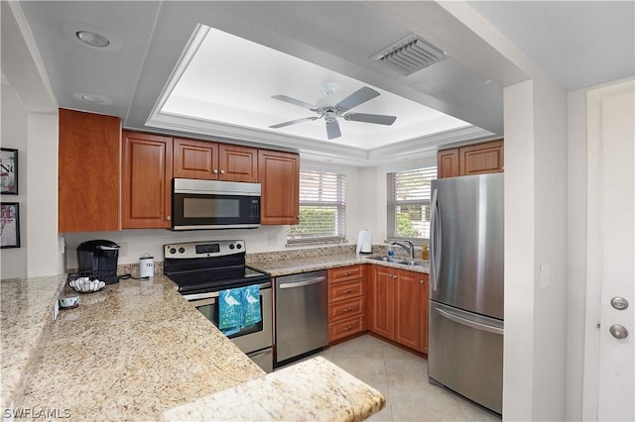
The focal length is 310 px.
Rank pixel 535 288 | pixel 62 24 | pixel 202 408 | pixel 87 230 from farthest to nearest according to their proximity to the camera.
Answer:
pixel 87 230 → pixel 535 288 → pixel 62 24 → pixel 202 408

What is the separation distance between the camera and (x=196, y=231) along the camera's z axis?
123 inches

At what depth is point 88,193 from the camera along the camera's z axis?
2.13 metres

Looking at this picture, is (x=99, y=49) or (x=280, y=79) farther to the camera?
(x=280, y=79)

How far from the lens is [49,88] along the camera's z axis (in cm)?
161

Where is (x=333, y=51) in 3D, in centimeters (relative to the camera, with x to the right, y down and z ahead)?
(7, -70, 134)

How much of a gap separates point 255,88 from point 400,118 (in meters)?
1.57

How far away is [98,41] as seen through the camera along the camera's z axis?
3.99 ft

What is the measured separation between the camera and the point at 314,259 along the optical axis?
3736 mm

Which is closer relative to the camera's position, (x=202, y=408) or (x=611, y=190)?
(x=202, y=408)

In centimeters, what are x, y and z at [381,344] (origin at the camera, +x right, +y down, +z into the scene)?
(71, 148, 341)

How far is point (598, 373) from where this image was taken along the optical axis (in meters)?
1.73

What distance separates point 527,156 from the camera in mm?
1509

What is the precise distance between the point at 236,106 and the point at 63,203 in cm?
162

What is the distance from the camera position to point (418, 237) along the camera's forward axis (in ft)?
12.8

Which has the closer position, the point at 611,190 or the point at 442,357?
the point at 611,190

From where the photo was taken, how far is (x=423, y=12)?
3.31ft

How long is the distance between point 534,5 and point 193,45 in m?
1.41

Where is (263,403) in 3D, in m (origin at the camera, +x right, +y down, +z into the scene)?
(-0.11, 0.40, 0.64)

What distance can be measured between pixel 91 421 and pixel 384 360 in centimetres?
275

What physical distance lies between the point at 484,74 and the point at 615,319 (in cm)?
149

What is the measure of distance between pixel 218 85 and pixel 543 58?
217 cm

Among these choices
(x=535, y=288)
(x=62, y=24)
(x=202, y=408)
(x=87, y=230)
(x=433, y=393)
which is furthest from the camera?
(x=433, y=393)
